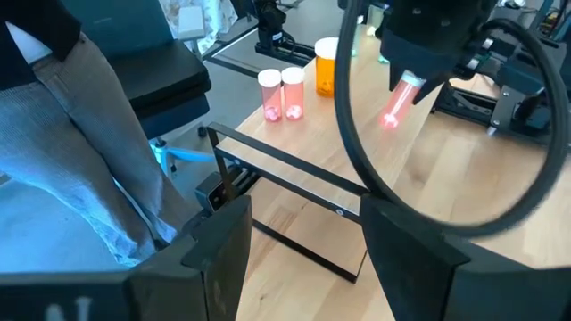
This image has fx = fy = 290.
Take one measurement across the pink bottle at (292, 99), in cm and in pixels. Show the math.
Real size ≈ 6.5 cm
Endpoints: (292, 67), (292, 119)
Size in the image = 119 - 67 = 52 px
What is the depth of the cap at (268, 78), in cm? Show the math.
Real size ≈ 2.5 cm
Endpoints: (258, 78), (280, 78)
Size in the image = 280 - 258 = 22 px
Distance from the camera = focal length * real size / size in the image = 290 * 2.5 / 22 = 33.0 cm
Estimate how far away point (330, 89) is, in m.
0.391
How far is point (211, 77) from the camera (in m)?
2.132
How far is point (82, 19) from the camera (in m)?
1.102
